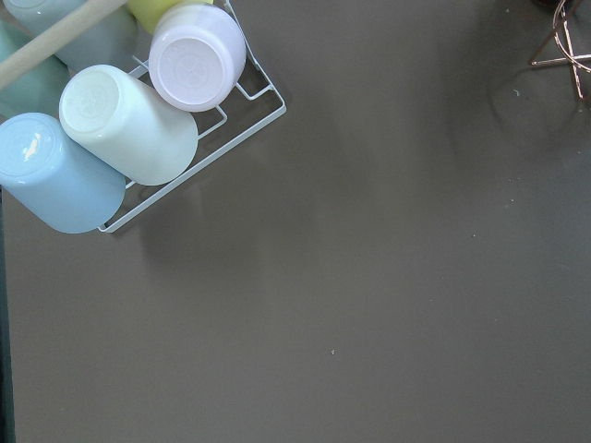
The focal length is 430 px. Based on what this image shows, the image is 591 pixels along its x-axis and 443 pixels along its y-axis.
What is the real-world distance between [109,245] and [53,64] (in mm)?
179

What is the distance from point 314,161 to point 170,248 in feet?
0.56

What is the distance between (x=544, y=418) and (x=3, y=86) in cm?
50.7

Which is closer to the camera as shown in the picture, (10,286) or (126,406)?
(126,406)

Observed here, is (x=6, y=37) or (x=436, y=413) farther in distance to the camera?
(x=436, y=413)

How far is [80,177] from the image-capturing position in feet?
1.01

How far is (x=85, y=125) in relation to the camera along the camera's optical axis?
284mm

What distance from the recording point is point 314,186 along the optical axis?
42.7cm

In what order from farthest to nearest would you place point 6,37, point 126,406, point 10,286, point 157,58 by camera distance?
1. point 10,286
2. point 126,406
3. point 6,37
4. point 157,58

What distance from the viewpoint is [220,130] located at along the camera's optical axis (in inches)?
17.51

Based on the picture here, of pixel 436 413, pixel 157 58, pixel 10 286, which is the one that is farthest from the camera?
pixel 10 286

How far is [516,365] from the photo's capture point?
0.39 metres

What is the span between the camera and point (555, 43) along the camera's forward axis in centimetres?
41.7

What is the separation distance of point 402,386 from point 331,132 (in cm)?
25.2

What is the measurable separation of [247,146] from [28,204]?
8.08 inches

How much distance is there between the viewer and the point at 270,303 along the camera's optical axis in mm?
418

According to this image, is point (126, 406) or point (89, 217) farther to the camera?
point (126, 406)

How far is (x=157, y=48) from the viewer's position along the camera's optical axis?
28.1 cm

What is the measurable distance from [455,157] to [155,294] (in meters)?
0.33

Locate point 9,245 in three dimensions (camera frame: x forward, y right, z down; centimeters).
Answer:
(45.7, -30.6, 2.2)

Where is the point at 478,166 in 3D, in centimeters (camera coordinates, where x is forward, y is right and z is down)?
(41.1, 17.5, -5.5)

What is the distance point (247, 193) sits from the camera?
43.4cm

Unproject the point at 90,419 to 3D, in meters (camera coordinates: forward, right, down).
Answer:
(0.423, -0.203, 0.193)
